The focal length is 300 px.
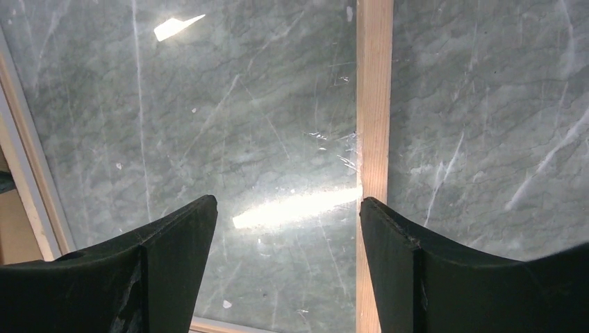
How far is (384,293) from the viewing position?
0.108m

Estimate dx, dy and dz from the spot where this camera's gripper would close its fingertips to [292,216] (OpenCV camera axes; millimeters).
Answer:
(0, 21, 84)

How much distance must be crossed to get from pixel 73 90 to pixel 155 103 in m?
0.083

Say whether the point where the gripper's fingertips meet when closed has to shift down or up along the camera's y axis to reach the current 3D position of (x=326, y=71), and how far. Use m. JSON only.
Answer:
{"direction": "up", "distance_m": 0.079}

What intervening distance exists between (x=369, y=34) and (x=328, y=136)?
0.069 meters

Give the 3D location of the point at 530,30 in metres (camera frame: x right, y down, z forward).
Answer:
(0.123, -0.072, 0.159)

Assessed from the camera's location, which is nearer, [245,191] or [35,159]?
[245,191]

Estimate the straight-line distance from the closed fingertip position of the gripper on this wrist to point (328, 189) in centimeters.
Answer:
7.4

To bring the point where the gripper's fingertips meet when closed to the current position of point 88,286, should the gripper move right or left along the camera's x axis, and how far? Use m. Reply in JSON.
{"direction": "left", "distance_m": 0.037}

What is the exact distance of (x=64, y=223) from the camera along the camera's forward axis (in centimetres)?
31.0

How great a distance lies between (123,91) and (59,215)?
0.168 meters

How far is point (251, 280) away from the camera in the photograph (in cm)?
26.6

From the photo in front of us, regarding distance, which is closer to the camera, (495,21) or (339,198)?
(495,21)

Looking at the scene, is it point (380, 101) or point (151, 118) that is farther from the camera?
point (151, 118)

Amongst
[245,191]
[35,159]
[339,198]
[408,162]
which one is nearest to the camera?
[408,162]

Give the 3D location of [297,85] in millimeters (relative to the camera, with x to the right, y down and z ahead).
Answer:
(-2, -53, 201)

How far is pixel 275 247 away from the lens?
0.247m

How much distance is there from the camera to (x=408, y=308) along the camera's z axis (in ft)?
0.275

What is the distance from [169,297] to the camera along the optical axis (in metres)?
0.097

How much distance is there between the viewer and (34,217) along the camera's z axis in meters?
0.291

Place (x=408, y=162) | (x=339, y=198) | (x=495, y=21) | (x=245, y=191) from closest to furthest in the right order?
1. (x=495, y=21)
2. (x=408, y=162)
3. (x=339, y=198)
4. (x=245, y=191)

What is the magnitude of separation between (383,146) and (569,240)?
0.430 feet

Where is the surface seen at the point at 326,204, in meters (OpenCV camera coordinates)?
(0.020, 0.029, 0.223)

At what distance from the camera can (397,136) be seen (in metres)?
0.194

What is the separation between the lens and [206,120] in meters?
0.228

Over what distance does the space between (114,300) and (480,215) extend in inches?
8.06

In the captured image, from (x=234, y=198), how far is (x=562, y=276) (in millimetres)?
222
